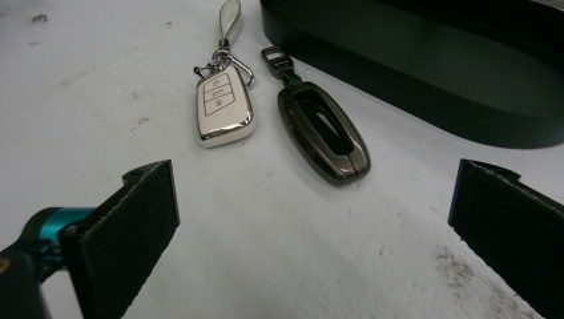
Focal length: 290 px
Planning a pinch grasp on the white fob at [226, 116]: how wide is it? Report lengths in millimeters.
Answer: About 37 mm.
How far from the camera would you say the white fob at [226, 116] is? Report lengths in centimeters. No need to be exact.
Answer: About 20 cm.
